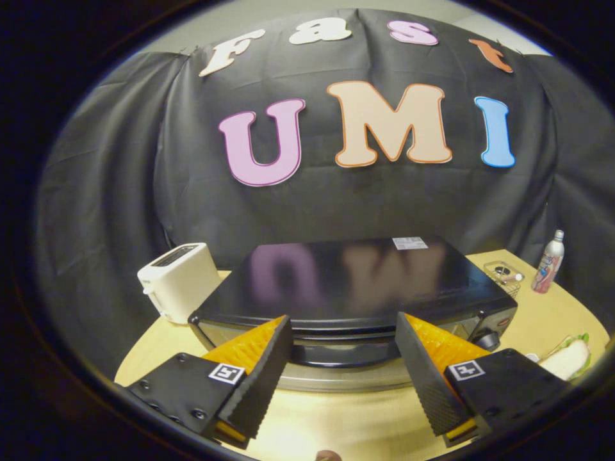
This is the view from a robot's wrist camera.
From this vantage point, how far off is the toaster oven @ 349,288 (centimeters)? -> about 19.8 cm
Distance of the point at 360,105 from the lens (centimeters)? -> about 45.1 cm
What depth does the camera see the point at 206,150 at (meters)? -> about 0.586 m
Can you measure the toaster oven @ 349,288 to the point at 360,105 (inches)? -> about 20.5 in
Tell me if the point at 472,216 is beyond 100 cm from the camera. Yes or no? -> no
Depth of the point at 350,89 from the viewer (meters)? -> about 0.433 m
